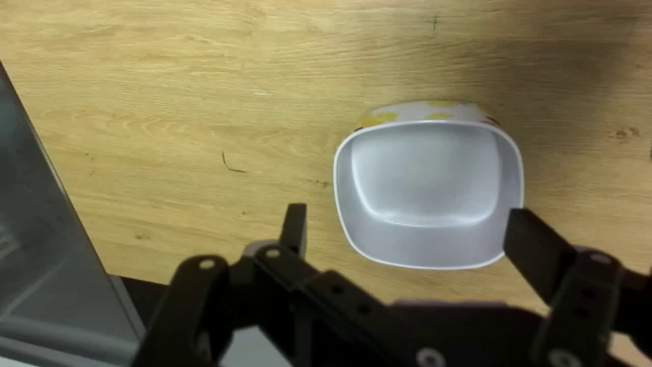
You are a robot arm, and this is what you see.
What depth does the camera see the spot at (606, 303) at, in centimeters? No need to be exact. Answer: 9 cm
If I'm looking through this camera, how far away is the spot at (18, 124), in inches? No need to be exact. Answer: 22 in
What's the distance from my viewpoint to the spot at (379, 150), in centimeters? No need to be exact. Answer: 41 cm
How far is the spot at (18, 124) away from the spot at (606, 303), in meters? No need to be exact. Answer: 0.73 m
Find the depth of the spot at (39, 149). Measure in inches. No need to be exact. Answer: 23 in
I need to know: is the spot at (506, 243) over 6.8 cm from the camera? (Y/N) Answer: Y
